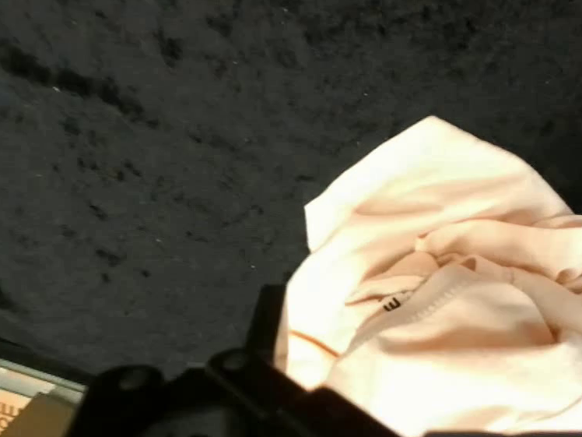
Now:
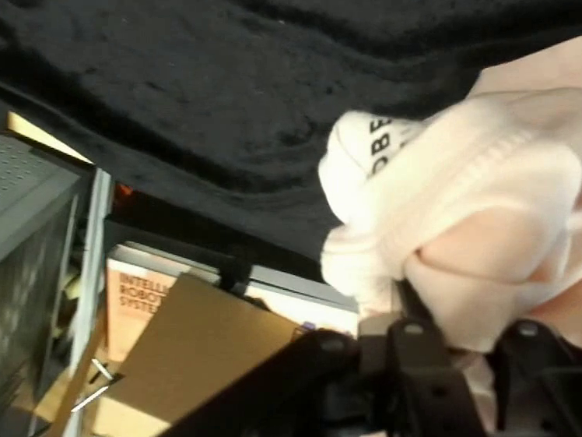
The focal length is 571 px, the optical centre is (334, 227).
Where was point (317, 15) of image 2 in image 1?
[99, 83]
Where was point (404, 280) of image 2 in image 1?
moved
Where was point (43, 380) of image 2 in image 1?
out of view
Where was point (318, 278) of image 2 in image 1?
hidden
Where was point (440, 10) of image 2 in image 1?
[244, 81]
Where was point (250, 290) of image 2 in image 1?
hidden
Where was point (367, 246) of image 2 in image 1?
moved
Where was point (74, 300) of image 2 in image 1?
out of view
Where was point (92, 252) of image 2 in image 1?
out of view
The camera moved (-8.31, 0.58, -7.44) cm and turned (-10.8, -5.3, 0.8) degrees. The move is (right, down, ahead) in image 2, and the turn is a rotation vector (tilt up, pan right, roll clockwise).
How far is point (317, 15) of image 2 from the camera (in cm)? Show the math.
In image 1: (99, 83)
Lens distortion: small
Without the rotation = (99, 83) rotated by (10.8, 5.3, -0.8) degrees = (143, -28)
Disparity in x = 143 - 317 = -174 px
Pixels from centre = 143 - 334 = -191 px
Depth = (focal length × move right - pixels from centre × move ahead) / disparity = (571 × (-8.31) - (-191) × (-7.44)) / (-174) = (-4745.01 - 1421.04) / (-174) = -6166.05 / (-174) = 35.4 cm
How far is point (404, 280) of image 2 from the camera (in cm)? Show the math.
In image 1: it moved, so can't triangulate
Depth by eye ≈ 15.4 cm
